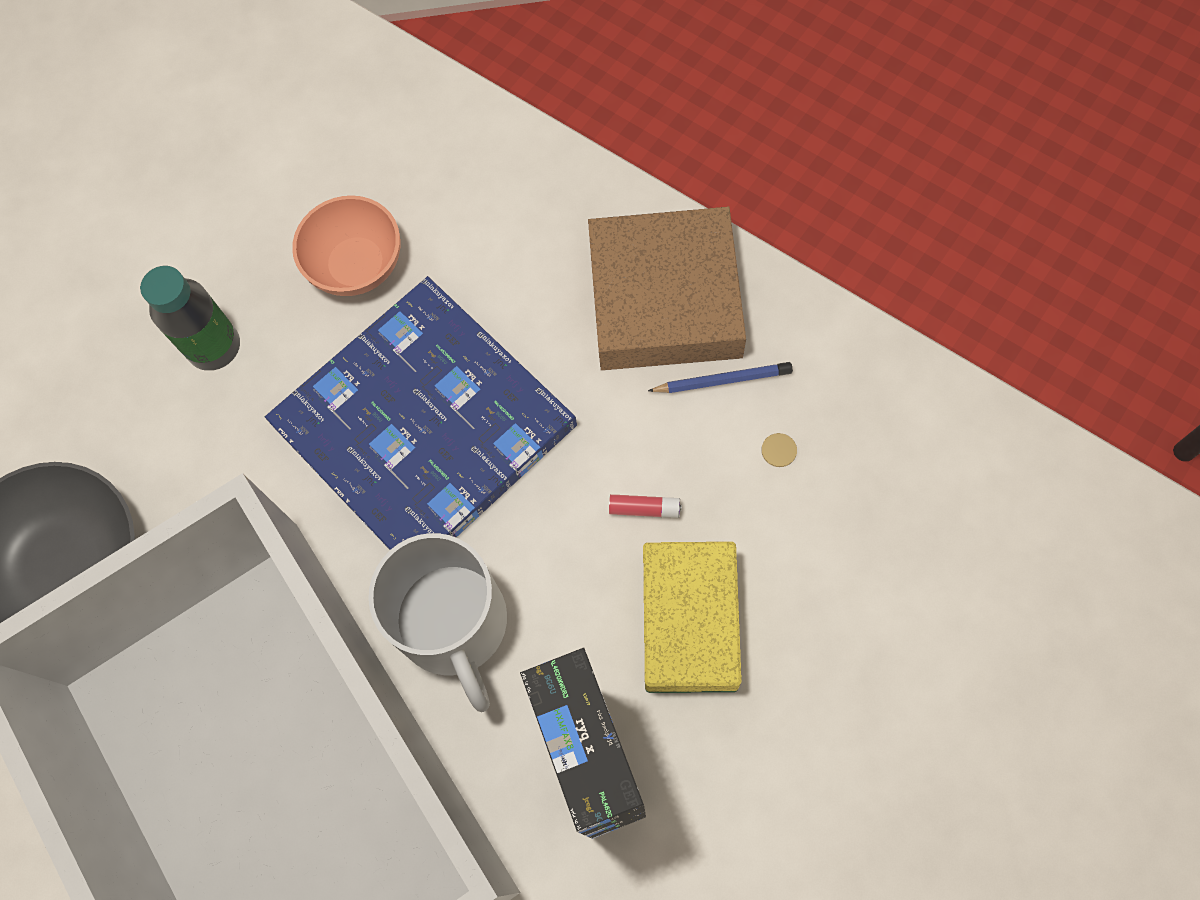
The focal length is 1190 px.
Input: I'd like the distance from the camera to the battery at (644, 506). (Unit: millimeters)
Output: 839 millimeters
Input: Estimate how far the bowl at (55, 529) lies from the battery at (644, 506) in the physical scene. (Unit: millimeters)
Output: 427 millimeters
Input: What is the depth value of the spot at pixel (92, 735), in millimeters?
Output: 813 millimeters
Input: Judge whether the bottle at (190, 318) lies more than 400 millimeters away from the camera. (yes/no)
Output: Yes
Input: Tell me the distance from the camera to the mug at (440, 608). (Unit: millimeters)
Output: 831 millimeters
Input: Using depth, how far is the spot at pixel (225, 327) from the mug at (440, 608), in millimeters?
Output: 264 millimeters
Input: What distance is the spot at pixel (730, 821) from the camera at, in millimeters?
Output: 780 millimeters
